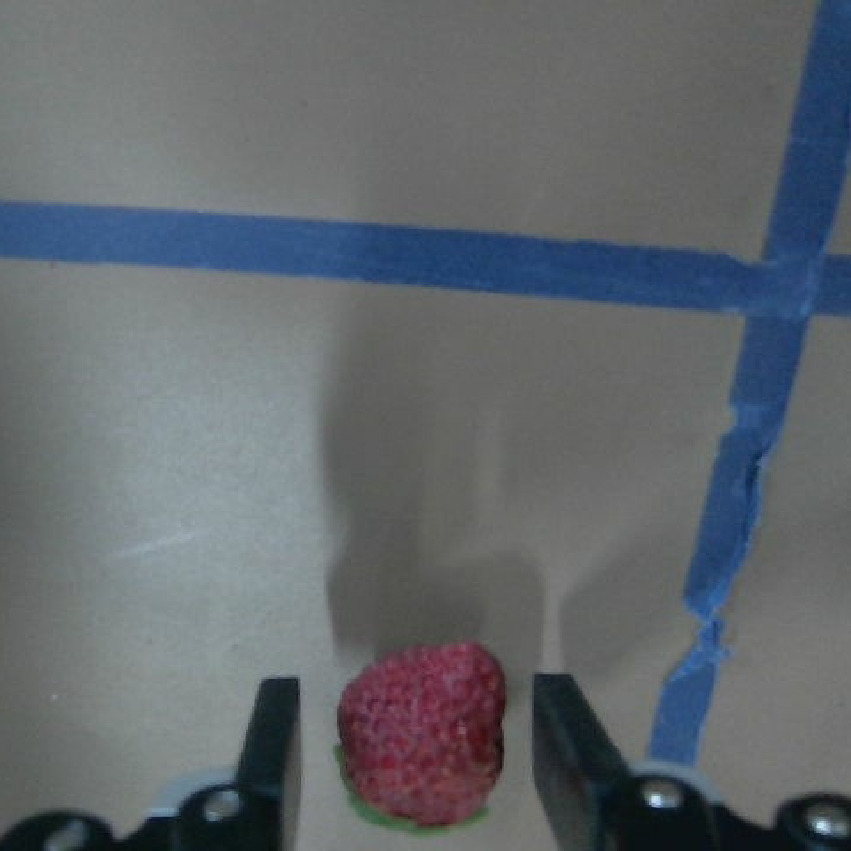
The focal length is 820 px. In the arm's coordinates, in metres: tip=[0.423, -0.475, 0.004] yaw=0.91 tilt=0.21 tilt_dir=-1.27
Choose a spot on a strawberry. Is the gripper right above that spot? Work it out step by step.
Strawberry: pixel (419, 713)
Spot straight below the gripper: (416, 724)
Offset right in the image: about 0.002 m
Offset up in the image: about 0.010 m
Image right, in the arm's axes = (cos(yaw), sin(yaw)) = (cos(0.91), sin(0.91)) = (0.614, 0.790)
Image up, in the arm's axes = (-sin(yaw), cos(yaw)) = (-0.790, 0.614)
Move = offset right * image right + offset up * image up = 0.002 * (0.614, 0.790) + 0.010 * (-0.790, 0.614) = (-0.007, 0.008) m
New position = tip + move = (0.423, -0.475) + (-0.007, 0.008) = (0.416, -0.467) m
Length of the move = sqrt((-0.007)^2 + 0.008^2) = 0.011 m
Lined up (within 0.02 m)? 0.011 < 0.02, so yes
